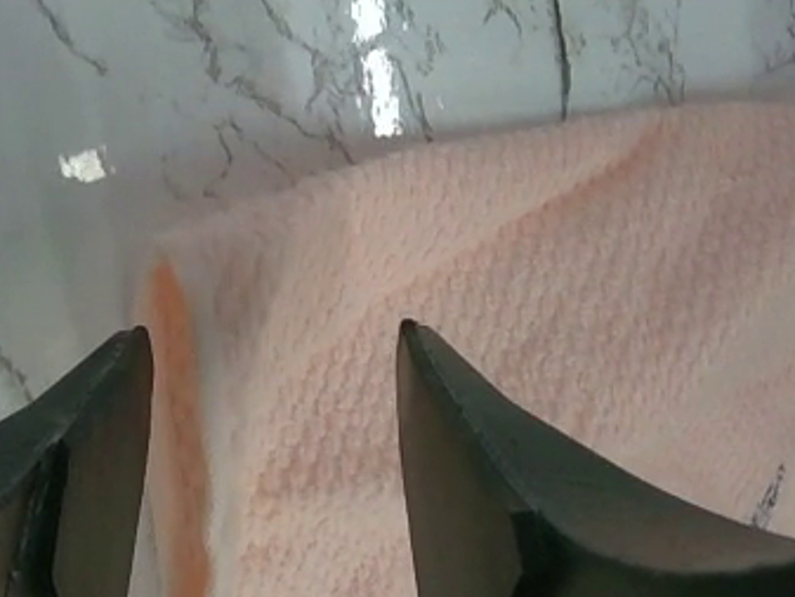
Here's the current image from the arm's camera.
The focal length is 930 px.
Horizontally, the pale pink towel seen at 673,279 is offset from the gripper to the right.
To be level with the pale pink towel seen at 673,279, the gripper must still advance 5.3 centimetres.
